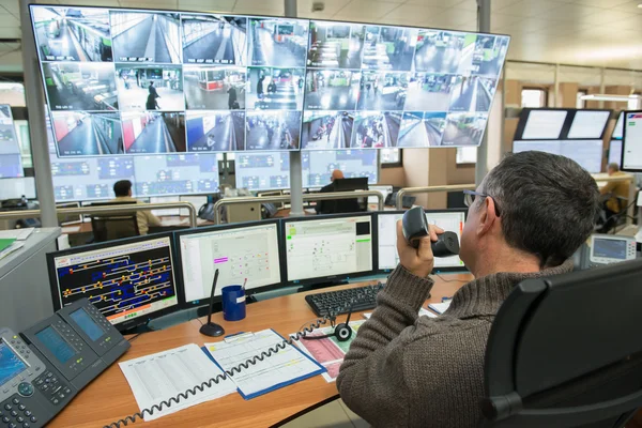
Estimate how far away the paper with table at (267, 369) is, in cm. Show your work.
Opposite edges: (204, 344), (324, 370)
Actual size parallel to the image plane ≈ 37.7 cm
Size in the image = √((324 − 204)² + (370 − 344)²) = 123 px
Focal length ≈ 430 px
Depth = focal length × actual size ÷ size in the image = 430 × 37.7 ÷ 123 = 131.8 cm
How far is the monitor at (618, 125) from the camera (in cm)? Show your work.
Opposite edges: (622, 111), (618, 139)
Actual size parallel to the image plane ≈ 30.7 cm
Size in the image = √((622 − 618)² + (139 − 111)²) = 28 px
Depth = focal length × actual size ÷ size in the image = 430 × 30.7 ÷ 28 = 471.5 cm
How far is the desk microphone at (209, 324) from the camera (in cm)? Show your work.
Opposite edges: (215, 270), (221, 336)
Actual size parallel to the image plane ≈ 23.6 cm
Size in the image = √((221 − 215)² + (336 − 270)²) = 66 px
Depth = focal length × actual size ÷ size in the image = 430 × 23.6 ÷ 66 = 153.8 cm
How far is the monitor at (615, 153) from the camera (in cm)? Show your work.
Opposite edges: (619, 139), (618, 164)
Actual size parallel to the image plane ≈ 34.0 cm
Size in the image = √((619 − 618)² + (164 − 139)²) = 25 px
Depth = focal length × actual size ÷ size in the image = 430 × 34.0 ÷ 25 = 584.8 cm
